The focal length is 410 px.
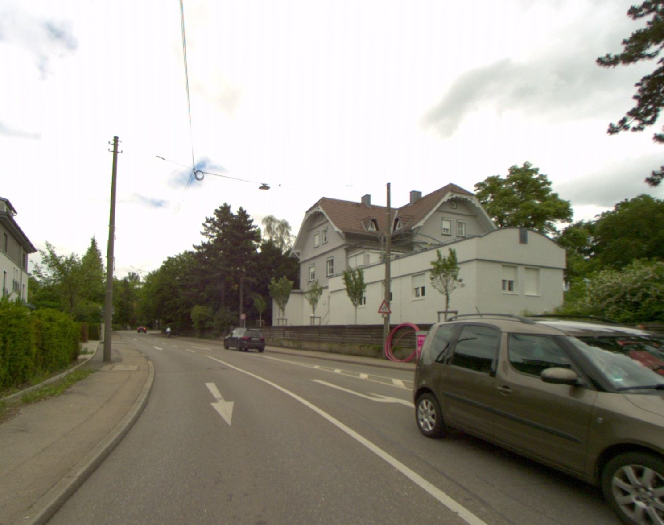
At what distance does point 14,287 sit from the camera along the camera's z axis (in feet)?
99.7

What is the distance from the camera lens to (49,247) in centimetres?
1409

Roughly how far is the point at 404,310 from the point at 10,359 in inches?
970

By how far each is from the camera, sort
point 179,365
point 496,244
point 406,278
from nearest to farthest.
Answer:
1. point 179,365
2. point 496,244
3. point 406,278

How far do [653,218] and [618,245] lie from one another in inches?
194

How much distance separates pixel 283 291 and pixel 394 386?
27167mm

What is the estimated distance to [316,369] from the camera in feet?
54.2

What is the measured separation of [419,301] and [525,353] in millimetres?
23661

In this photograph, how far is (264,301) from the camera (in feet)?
168

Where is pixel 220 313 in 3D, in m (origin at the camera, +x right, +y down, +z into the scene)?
(-14.10, 6.26, 48.68)

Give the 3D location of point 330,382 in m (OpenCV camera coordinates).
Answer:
(-0.13, 3.60, 12.05)

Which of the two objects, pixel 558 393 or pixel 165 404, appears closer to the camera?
pixel 558 393

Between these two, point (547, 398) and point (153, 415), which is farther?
point (153, 415)

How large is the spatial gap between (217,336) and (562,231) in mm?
51220

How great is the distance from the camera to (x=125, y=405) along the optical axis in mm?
7184

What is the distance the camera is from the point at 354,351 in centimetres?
2472

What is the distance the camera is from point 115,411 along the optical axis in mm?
6662

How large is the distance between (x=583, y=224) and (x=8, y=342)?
80.1 meters

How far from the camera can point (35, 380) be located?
8494 millimetres

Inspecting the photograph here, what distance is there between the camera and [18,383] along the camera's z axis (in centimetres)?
748

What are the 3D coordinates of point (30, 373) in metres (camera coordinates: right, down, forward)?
(-7.21, 2.55, 8.20)

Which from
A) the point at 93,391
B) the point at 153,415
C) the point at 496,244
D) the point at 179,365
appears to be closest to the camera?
the point at 153,415

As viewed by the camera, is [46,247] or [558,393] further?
[46,247]
